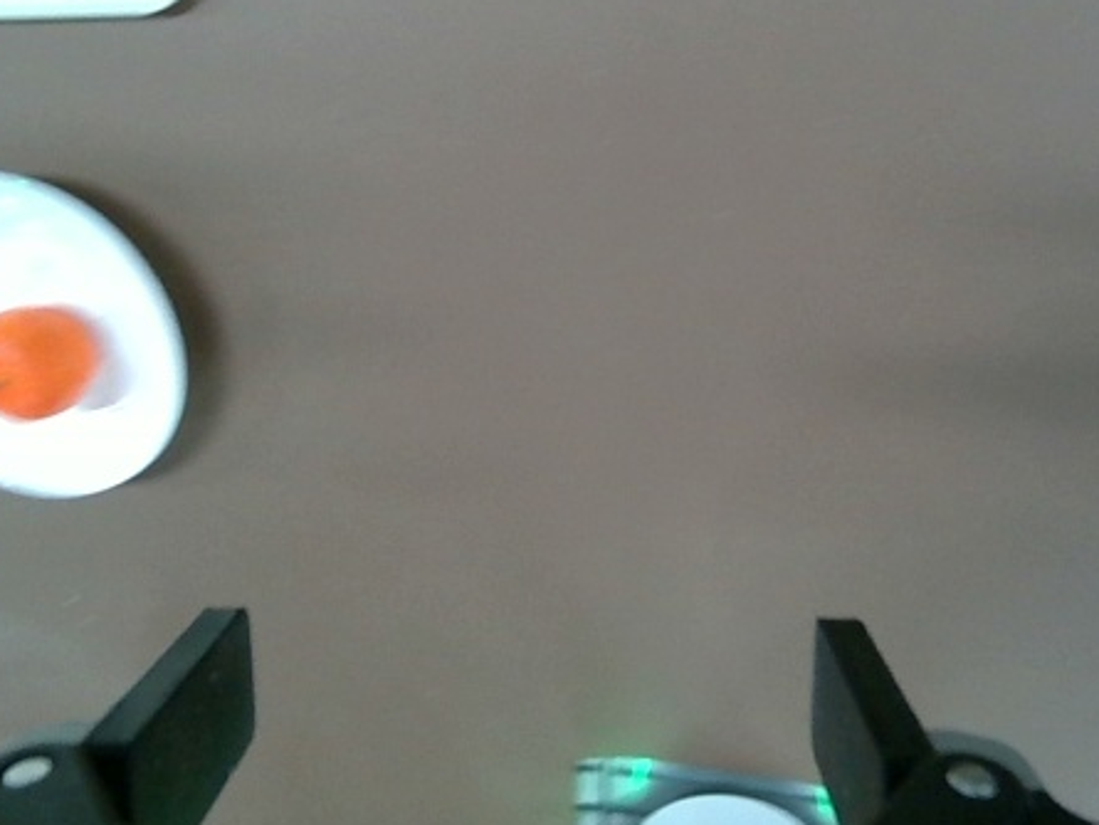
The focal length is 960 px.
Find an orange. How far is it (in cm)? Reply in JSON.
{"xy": [35, 359], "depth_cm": 59.2}
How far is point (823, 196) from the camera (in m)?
0.541
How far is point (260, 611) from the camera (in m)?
0.705
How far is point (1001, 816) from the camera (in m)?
0.098
